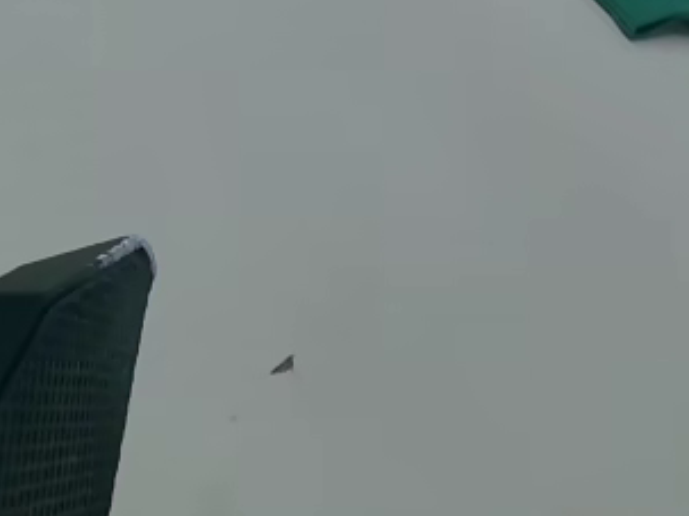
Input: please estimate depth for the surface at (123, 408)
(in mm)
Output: 99
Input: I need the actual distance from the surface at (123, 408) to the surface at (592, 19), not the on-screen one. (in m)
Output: 0.291
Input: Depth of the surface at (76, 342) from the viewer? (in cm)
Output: 8.0
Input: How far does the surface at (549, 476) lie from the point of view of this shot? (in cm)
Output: 20.9
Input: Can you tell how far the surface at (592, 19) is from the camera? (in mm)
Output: 339
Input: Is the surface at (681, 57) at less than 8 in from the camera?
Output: No.
